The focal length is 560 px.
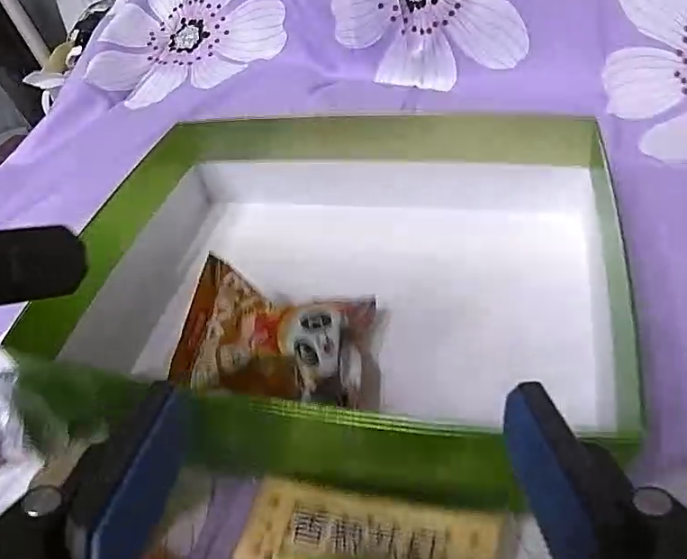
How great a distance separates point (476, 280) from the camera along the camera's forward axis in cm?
30.1

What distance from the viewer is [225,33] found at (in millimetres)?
585

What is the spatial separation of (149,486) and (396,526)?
0.13 meters

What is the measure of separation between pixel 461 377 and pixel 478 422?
0.03 meters

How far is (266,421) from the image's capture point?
186 millimetres

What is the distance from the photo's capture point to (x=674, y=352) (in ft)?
0.79

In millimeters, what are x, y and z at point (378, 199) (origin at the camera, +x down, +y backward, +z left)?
(-51, -354, -23)

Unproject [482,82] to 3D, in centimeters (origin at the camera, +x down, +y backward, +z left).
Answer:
(-18.5, -48.7, -13.1)

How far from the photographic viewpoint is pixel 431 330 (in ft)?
0.92

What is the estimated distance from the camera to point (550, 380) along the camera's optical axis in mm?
246

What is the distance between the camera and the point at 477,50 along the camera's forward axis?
47.8cm

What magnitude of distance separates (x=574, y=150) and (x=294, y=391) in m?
0.20

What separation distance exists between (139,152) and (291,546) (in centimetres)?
37.8

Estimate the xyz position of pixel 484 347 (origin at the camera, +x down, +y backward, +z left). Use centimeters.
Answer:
(3.4, -26.8, -7.0)

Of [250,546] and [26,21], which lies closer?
[250,546]

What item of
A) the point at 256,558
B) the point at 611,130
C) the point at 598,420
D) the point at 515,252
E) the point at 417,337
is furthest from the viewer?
the point at 611,130

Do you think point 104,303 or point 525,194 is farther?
point 525,194

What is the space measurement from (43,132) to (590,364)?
0.56 meters

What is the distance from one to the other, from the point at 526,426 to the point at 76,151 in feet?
1.68

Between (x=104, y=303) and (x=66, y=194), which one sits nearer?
(x=104, y=303)

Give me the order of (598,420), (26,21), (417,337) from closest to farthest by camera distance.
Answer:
(598,420), (417,337), (26,21)

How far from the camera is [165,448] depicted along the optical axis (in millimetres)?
98

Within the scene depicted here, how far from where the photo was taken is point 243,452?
0.21 m
